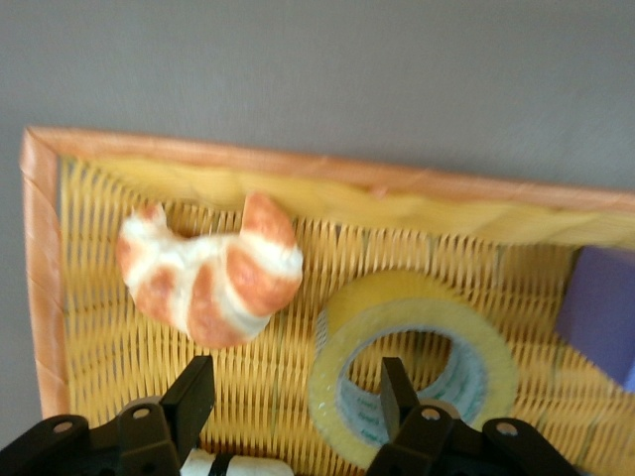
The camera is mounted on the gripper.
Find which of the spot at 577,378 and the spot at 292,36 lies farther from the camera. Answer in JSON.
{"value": "spot at 577,378"}
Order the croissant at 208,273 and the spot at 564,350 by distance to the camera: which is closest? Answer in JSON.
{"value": "croissant at 208,273"}
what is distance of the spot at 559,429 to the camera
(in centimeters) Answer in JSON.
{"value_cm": 26.6}
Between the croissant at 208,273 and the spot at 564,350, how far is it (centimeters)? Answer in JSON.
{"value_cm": 23.3}
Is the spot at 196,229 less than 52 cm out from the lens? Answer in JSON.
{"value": true}
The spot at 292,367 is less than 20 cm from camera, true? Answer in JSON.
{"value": false}
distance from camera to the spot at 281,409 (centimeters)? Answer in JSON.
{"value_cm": 26.4}
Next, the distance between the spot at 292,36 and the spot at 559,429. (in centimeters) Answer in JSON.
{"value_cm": 31.1}
